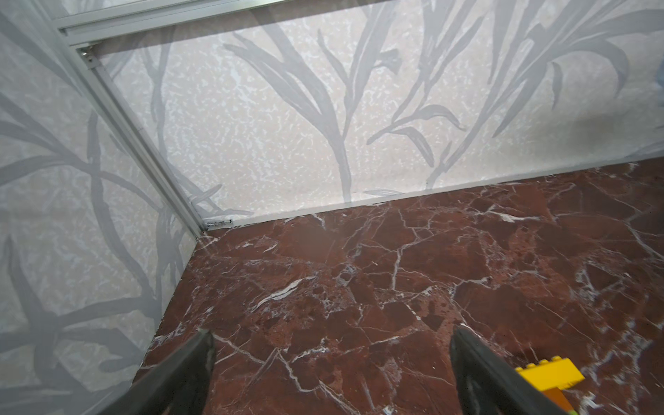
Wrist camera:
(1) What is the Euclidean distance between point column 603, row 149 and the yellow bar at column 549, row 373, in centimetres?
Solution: about 57 centimetres
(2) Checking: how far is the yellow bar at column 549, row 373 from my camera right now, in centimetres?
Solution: about 26 centimetres
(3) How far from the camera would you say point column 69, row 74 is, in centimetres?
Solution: about 37 centimetres
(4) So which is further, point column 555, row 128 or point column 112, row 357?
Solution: point column 555, row 128
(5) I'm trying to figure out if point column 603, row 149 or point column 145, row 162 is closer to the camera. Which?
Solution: point column 145, row 162
